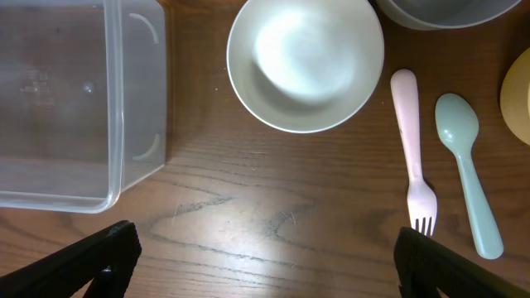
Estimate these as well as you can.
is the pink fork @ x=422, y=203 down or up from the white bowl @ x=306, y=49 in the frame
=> down
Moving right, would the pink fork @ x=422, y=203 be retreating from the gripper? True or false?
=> true
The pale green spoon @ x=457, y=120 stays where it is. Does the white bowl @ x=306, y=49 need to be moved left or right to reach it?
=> right
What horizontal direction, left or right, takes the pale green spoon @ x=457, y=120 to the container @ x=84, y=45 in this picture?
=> left
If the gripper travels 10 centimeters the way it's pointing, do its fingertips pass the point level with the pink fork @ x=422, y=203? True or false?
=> false
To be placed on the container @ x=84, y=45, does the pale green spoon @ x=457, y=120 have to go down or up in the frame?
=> up
